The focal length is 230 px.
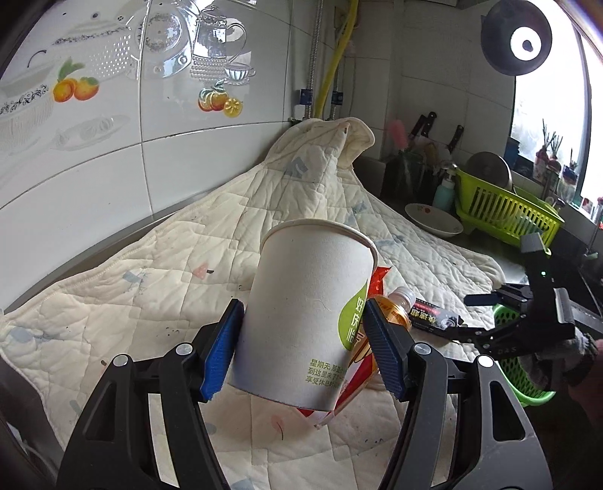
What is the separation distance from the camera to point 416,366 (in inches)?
2.60

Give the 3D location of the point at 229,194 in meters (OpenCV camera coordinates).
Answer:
(-0.125, -0.082, 0.372)

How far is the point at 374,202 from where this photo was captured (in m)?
0.552

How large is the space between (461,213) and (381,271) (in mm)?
476

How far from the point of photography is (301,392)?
0.075 meters

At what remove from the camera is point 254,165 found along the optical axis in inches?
17.56

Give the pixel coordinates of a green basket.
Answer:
(514, 372)

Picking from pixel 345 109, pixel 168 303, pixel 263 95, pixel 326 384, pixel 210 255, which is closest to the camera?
pixel 326 384

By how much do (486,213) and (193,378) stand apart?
736 millimetres

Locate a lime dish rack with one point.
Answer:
[505,211]

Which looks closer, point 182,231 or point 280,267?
point 280,267

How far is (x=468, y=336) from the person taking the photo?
19.3 cm

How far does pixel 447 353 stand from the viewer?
0.820 feet

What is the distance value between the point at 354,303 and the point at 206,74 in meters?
0.376

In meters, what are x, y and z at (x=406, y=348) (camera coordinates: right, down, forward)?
(0.039, 0.039, 0.075)

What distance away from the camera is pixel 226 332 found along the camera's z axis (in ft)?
0.282

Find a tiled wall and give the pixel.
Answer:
(112, 131)

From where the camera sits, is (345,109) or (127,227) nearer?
(127,227)

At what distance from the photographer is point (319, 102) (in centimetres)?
52.9

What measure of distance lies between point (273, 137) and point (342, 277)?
0.451 meters

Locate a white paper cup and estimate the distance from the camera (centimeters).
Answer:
[305,316], 8.8 centimeters
